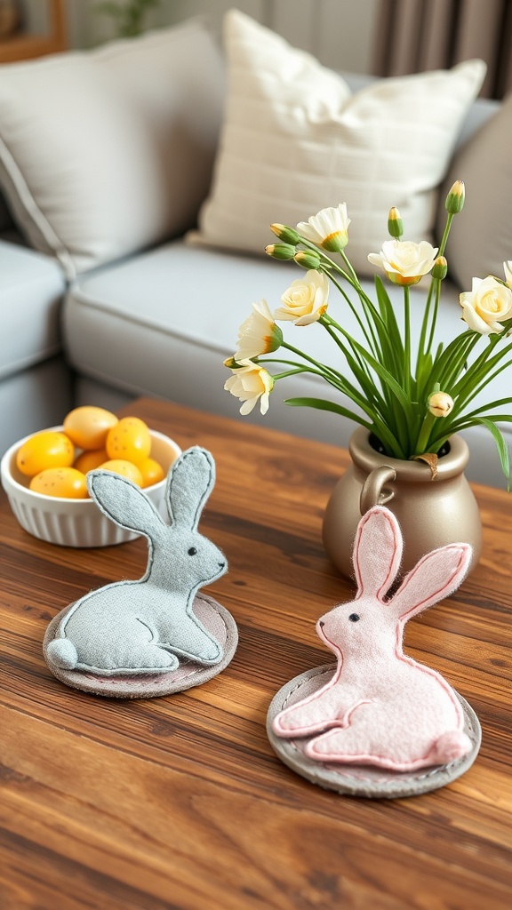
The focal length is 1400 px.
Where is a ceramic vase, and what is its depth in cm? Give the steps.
Pixel: (406, 499)
Opposite edges: (328, 503), (476, 499)
Apparent size = √((476 − 328)² + (503 − 499)²) = 148 px
Physical size ≈ 8.8 cm
Depth = focal length × physical size ÷ apparent size = 1400 × 8.8 ÷ 148 = 83.2 cm
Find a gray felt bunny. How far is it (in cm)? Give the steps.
Pixel: (159, 593)
Opposite edges: (114, 674), (196, 447)
Apparent size = √((196 − 114)² + (674 − 447)²) = 241 px
Physical size ≈ 14.1 cm
Depth = focal length × physical size ÷ apparent size = 1400 × 14.1 ÷ 241 = 81.9 cm
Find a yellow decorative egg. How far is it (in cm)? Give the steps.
Pixel: (60, 483)
Opposite edges: (31, 481), (86, 486)
Apparent size = √((86 − 31)² + (486 − 481)²) = 55 px
Physical size ≈ 3.6 cm
Depth = focal length × physical size ÷ apparent size = 1400 × 3.6 ÷ 55 = 91.6 cm
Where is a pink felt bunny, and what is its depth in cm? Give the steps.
Pixel: (379, 666)
Opposite edges: (370, 762), (392, 514)
Apparent size = √((392 − 370)² + (762 − 514)²) = 249 px
Physical size ≈ 13.5 cm
Depth = focal length × physical size ÷ apparent size = 1400 × 13.5 ÷ 249 = 75.9 cm
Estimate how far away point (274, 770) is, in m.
0.739
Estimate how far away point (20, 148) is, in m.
1.339
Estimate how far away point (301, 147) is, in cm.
133.0
